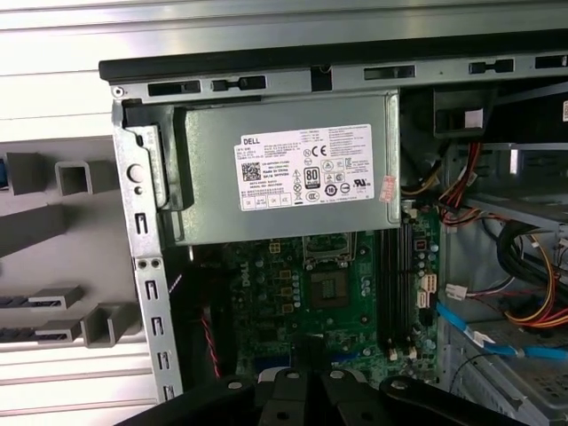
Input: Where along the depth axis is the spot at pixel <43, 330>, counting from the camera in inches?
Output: 13.7 inches
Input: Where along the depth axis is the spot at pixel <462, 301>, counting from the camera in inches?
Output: 15.0 inches
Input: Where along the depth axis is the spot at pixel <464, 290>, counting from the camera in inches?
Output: 14.2 inches
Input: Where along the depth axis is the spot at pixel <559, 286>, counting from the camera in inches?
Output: 12.5 inches
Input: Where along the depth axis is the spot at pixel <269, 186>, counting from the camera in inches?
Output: 7.9 inches
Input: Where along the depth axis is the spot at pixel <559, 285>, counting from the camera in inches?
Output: 12.5 inches
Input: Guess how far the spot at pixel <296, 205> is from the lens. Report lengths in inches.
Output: 8.0 inches
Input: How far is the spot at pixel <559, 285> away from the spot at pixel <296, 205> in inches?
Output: 11.0 inches
